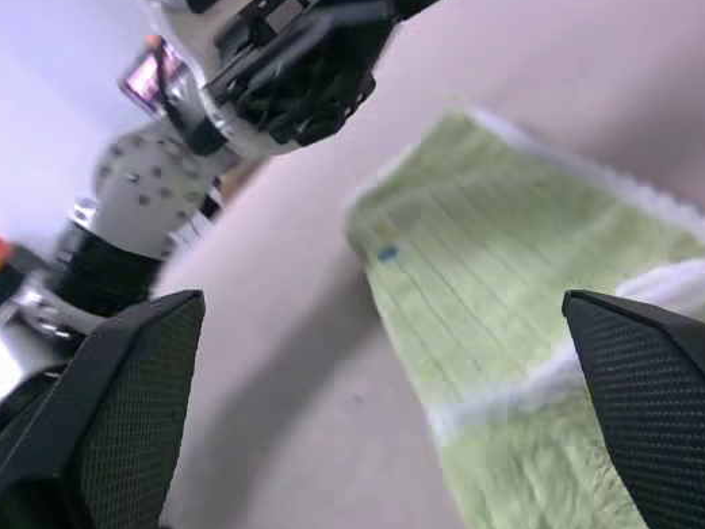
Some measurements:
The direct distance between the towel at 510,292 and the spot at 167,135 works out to 19.0 cm.
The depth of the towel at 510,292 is 21.8 cm.
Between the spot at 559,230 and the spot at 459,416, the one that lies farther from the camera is the spot at 559,230.
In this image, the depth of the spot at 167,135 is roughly 27.6 cm.
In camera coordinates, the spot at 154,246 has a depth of 29.2 cm.
